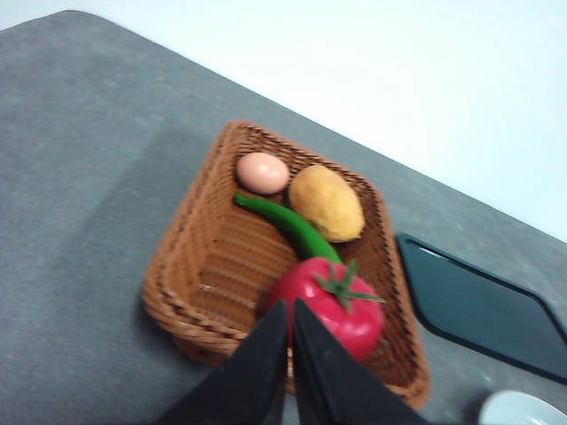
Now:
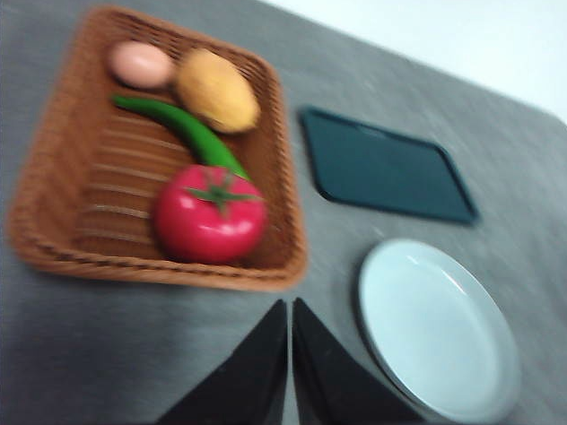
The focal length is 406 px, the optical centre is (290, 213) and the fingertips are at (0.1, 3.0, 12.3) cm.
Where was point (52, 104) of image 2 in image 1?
[195, 187]
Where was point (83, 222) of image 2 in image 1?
[197, 301]
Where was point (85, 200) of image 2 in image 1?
[201, 280]
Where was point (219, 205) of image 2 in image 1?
[341, 300]
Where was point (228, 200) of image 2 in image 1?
[349, 296]
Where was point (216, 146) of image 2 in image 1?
[326, 249]
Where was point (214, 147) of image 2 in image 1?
[325, 249]
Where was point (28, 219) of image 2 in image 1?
[167, 277]
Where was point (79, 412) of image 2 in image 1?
out of view
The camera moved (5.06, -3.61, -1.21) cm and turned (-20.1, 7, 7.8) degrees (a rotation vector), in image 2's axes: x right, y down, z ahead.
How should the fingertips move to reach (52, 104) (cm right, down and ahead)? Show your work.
Same point in image 1: (195, 187)
Lens distortion: small
Corrected for the turn = (195, 187) rotated by (20.1, -7, -7.8) degrees = (116, 50)
Shift in x = 116 - 52 = 64 px
Pixels from centre = 116 - 290 = -174 px
Depth = (focal length * move right - pixels from centre * move ahead) / shift = (406 * 5.06 - (-174) * (-1.21)) / 64 = (2054.36 - 210.54) / 64 = 1843.82 / 64 = 28.8 cm
Right of the camera ≈ -16.7 cm
Down from the camera ≈ -7.7 cm
From the fingertips = (right, down, depth) - fingertips = (-16.7, -7.7, 28.8) - (0.1, 3.0, 12.3) = (-16.8, -10.7, 16.5) cm
If I closed now, would that point be between the fingertips? no
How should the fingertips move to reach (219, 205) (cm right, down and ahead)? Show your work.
Same point in image 1: (341, 300)
Lens distortion: small
Corrected for the turn = (341, 300) rotated by (20.1, -7, -7.8) degrees = (292, 152)
Shift in x = 292 - 219 = 73 px
Pixels from centre = 292 - 290 = 2 px
Depth = (focal length * move right - pixels from centre * move ahead) / shift = (406 * 5.06 - 2 * (-1.21)) / 73 = (2054.36 - (-2.42)) / 73 = 2056.78 / 73 = 28.2 cm
Right of the camera = (x - centre x) * depth / focal length = (219 - 290) * 28.2 / 406 = -4.9 cm
Down from the camera = (y - centre y) * depth / focal length = (205 - 213) * 28.2 / 406 = -0.6 cm
From the fingertips = (right, down, depth) - fingertips = (-4.9, -0.6, 28.2) - (0.1, 3.0, 12.3) = (-5.0, -3.6, 15.9) cm
If I closed now, would that point be between the fingertips? no
